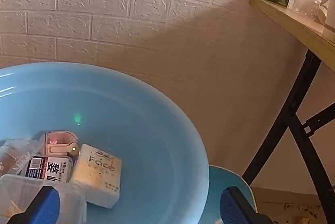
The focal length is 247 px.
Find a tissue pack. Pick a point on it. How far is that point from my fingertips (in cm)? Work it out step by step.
Where the fingertips would meet: pixel (142, 189), depth ≈ 12.9 cm
Tissue pack: pixel (98, 175), depth ≈ 23.4 cm
Forward = object depth - fingertip depth = 23.4 - 12.9 = 10.5 cm
Right of the fingertips ≈ -4.1 cm
Down from the fingertips ≈ 1.6 cm
Total distance = √(forward² + right² + down²) = √(10.5² + (-4.1)² + 1.6²) = 11.4 cm
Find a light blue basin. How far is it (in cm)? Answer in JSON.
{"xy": [138, 127], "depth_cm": 25.2}
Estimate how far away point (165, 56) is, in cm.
62.9
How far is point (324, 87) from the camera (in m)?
0.454
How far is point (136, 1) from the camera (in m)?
0.552
